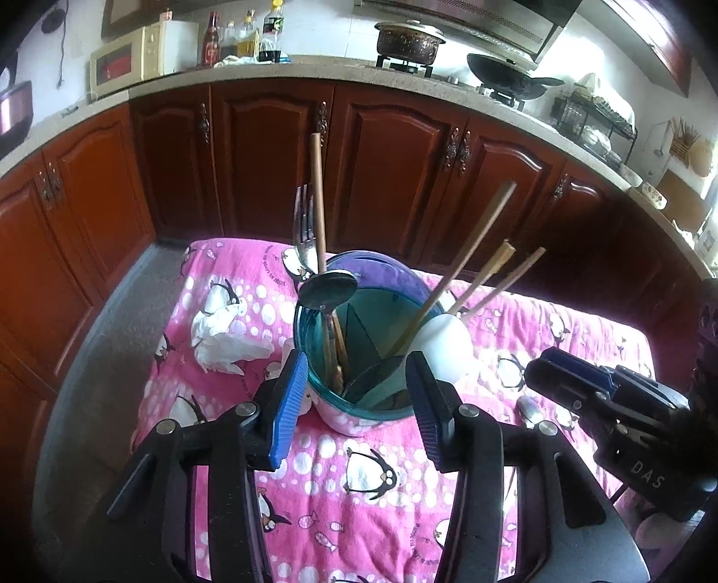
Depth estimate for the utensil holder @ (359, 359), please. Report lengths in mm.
Somewhere near 234 millimetres.

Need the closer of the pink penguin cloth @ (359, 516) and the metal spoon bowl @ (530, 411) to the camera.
Closer: the pink penguin cloth

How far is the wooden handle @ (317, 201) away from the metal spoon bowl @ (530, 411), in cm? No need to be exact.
It's about 34 centimetres.

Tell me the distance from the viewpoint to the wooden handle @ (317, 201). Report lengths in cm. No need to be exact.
About 16 centimetres.

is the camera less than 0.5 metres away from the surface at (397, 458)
yes

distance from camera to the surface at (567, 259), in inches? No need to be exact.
38 inches, roughly.

